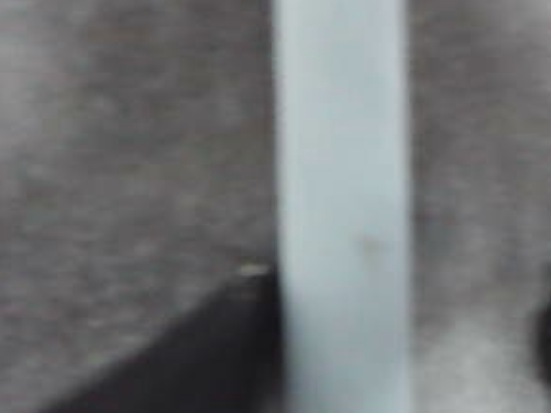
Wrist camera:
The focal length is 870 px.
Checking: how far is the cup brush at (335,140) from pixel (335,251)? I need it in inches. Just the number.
0.6
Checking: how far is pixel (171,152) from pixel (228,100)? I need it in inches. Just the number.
0.5
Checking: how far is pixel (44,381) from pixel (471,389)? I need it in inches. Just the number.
2.6
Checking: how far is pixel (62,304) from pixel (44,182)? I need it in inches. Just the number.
0.7
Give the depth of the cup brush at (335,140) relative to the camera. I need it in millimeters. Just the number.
125
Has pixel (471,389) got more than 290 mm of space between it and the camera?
No
